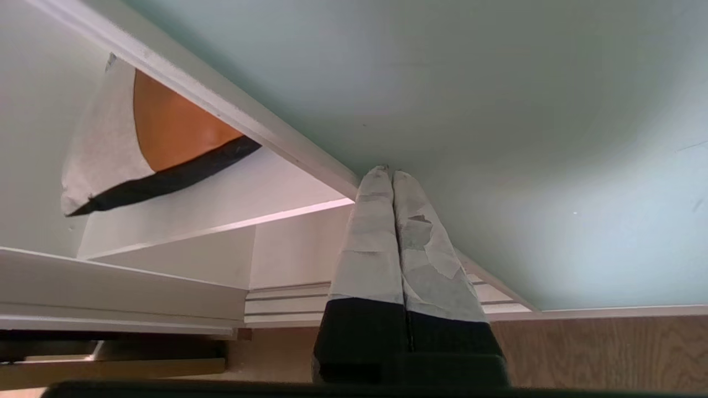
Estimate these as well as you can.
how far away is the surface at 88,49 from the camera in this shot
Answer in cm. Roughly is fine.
Roughly 72 cm from the viewpoint.

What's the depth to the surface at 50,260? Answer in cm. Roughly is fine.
It's about 64 cm away.

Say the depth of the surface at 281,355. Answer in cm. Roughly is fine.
I'd estimate 101 cm.

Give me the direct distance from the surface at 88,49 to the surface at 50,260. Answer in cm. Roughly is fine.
Around 43 cm.

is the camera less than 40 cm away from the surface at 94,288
no

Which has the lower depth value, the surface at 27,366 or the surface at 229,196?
The surface at 229,196 is nearer.

